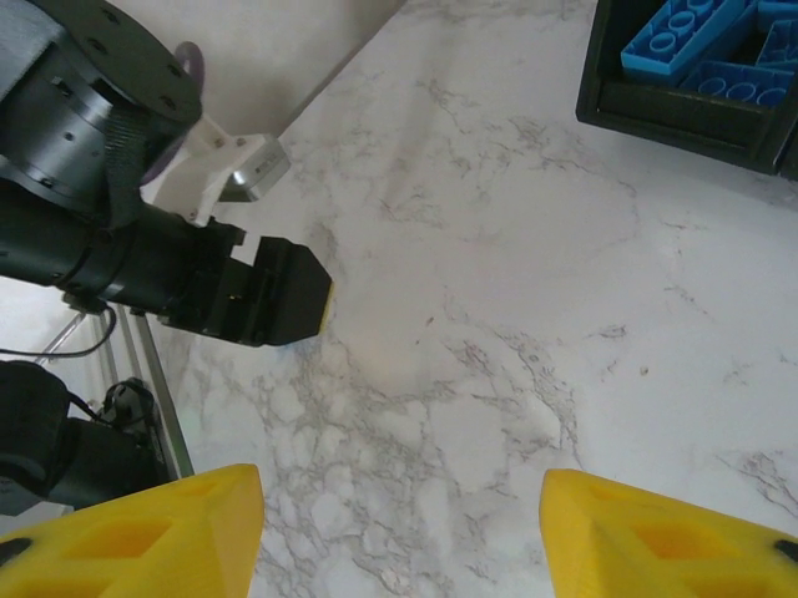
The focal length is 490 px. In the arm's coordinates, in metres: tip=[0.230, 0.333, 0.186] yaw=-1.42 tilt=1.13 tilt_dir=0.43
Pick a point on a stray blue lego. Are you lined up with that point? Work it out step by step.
Stray blue lego: pixel (661, 55)
Spot straight below the gripper: (597, 584)
Gap right in the picture ≈ 0.105 m
Gap up in the picture ≈ 0.249 m
Picture right, in the arm's axes = (cos(yaw), sin(yaw)) = (cos(-1.42), sin(-1.42)) = (0.150, -0.989)
Picture up, in the arm's axes = (-sin(yaw), cos(yaw)) = (0.989, 0.150)
Move = gap right × picture right + gap up × picture up = 0.105 × (0.150, -0.989) + 0.249 × (0.989, 0.150) = (0.262, -0.066) m
Target = tip + move = (0.230, 0.333) + (0.262, -0.066) = (0.492, 0.267) m
Distance to move = √(0.262² + (-0.066)²) = 0.270 m
Lined up (within 0.02 m)? 0.270 ≥ 0.02, so no
